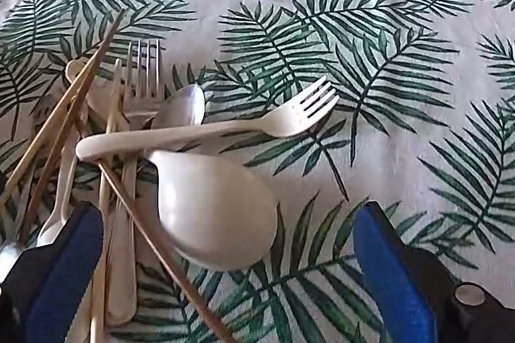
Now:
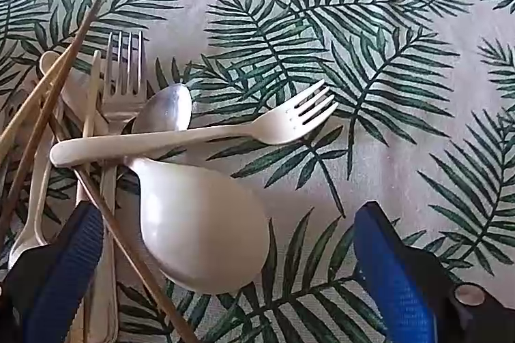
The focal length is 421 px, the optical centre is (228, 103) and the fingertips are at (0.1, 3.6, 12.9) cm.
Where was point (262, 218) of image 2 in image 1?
[271, 202]
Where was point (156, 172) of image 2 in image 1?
[173, 162]
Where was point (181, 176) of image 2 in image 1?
[195, 166]
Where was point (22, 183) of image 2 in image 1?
[49, 177]
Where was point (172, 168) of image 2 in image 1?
[188, 159]
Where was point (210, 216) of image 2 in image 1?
[222, 201]
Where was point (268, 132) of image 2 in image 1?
[276, 126]
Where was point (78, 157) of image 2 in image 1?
[100, 151]
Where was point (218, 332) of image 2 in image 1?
[230, 305]
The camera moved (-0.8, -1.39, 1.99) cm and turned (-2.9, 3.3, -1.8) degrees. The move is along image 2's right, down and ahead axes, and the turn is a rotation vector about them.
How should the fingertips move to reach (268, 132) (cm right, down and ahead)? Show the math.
In image 1: (276, 126)
Lens distortion: small
Without the rotation = (276, 126) rotated by (2.9, -3.3, 1.8) degrees = (251, 106)
Shift in y = 106 - 132 = -26 px
Pixels from centre = 106 - 103 = 3 px
Depth = (focal length · move down - pixels from centre · move ahead) / shift = (421 · (-1.39) - 3 · 1.99) / (-26) = (-585.19 - 5.97) / (-26) = -591.16 / (-26) = 22.7 cm
Right of the camera = (x - centre x) · depth / focal length = (268 - 228) · 22.7 / 421 = 2.2 cm
Down from the camera = (y - centre y) · depth / focal length = (132 - 103) · 22.7 / 421 = 1.6 cm
Offset = (right, down, depth) - fingertips = (2.2, 1.6, 22.7) - (0.1, 3.6, 12.9) = (2.1, -2.0, 9.8) cm
Between the fingers? no
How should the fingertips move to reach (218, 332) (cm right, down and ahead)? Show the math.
In image 1: (230, 305)
Lens distortion: too large to triangulate
Depth ≈ 15.5 cm
Right of the camera ≈ -0.4 cm
Down from the camera ≈ 9.4 cm
Offset = (right, down, depth) - fingertips = (-0.4, 9.4, 15.5) - (0.1, 3.6, 12.9) = (-0.5, 5.8, 2.6) cm
Between the fingers? no
